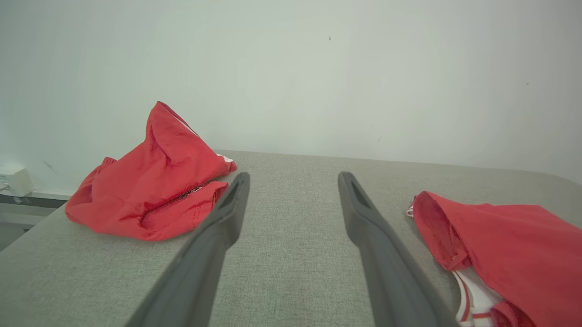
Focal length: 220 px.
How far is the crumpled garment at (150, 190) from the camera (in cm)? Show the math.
True size ≈ 17.4 cm
Edges: (113, 235), (198, 135)
Size in pixels = √((198 − 113)² + (235 − 135)²) = 131 px
Depth = focal length × true size / size in pixels = 220 × 17.4 / 131 = 29.2 cm
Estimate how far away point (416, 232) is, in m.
0.274
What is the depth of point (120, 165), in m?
0.300
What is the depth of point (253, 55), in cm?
54.8
